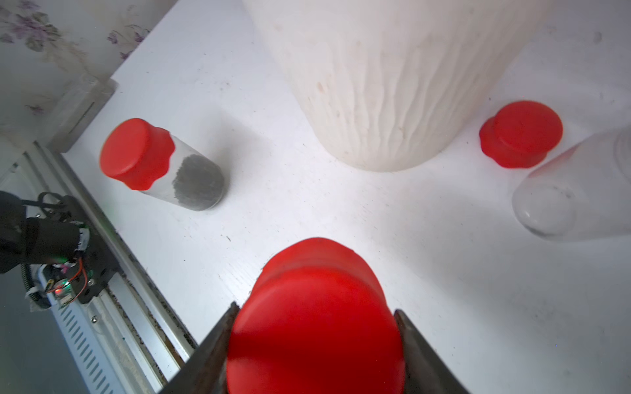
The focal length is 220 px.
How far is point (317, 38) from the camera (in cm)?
12.7
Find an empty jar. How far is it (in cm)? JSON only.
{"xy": [573, 191], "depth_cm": 17.3}
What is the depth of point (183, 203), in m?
0.294
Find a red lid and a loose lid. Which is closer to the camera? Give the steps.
Red lid: at (316, 324), depth ≈ 7.4 cm
Loose lid: at (521, 135), depth ≈ 24.2 cm
Compare the depths: 7.4 < 24.2
Closer to the camera: red lid
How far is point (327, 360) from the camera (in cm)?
7.3
